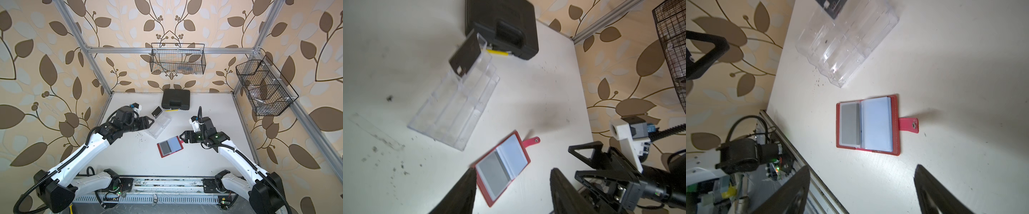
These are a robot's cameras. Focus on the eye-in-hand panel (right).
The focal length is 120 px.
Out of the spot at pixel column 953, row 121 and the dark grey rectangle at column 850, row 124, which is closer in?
Going with the spot at pixel column 953, row 121.

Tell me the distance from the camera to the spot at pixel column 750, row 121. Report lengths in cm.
That's 64.1 centimetres.

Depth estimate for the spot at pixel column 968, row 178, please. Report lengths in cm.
About 16.2 centimetres.

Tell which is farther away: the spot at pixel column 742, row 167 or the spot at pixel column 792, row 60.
The spot at pixel column 792, row 60, by depth.

